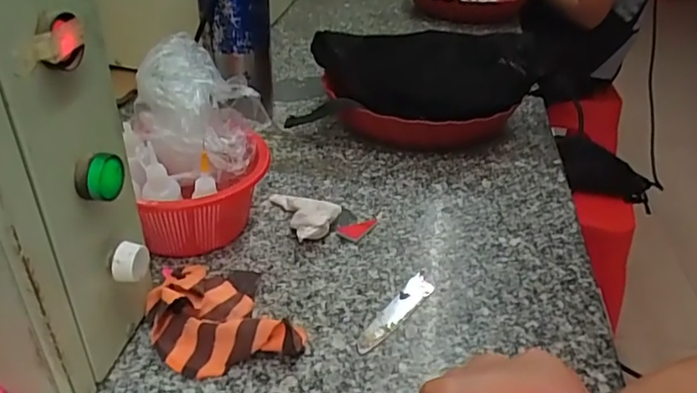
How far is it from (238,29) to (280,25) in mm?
452

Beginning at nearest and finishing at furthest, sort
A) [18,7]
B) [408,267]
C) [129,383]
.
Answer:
[18,7], [129,383], [408,267]

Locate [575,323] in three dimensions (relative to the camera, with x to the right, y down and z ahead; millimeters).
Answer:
(178, 100, 447)

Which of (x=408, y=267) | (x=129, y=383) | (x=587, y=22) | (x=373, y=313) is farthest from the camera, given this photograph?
(x=587, y=22)

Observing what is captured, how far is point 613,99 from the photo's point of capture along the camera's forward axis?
4.666 feet

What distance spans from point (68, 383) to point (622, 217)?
98.4 centimetres

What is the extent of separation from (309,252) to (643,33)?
1.232 meters

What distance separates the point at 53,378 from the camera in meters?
0.338

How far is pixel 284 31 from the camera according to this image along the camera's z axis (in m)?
1.030

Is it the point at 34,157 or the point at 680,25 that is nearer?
the point at 34,157

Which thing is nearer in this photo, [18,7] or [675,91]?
[18,7]

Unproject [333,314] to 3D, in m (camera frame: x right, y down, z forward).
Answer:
(-0.011, 0.092, 0.444)

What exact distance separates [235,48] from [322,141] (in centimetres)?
14.6

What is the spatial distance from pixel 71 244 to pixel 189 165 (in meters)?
0.180

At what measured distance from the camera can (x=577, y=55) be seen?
130.8 cm

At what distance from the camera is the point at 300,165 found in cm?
63.2

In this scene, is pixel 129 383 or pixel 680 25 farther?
pixel 680 25

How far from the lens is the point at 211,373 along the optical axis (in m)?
0.391

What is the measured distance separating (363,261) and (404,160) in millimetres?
187

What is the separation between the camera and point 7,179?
265 mm

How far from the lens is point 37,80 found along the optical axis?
0.277 metres

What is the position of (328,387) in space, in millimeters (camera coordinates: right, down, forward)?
(-14, 130, 386)

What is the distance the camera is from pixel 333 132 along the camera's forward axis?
2.301ft
